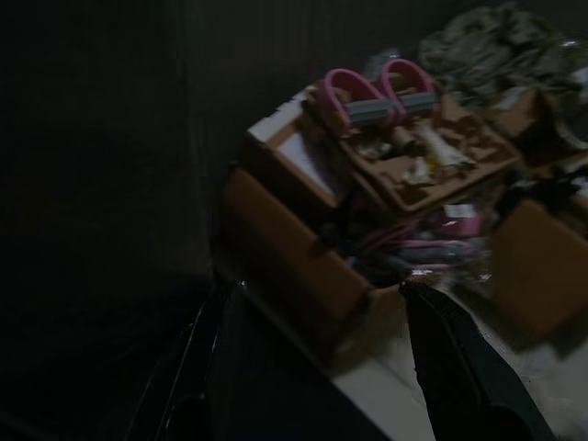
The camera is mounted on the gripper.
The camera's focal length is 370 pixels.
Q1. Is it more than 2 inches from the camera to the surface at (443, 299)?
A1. yes

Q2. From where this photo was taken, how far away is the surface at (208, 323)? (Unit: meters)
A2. 0.085 meters

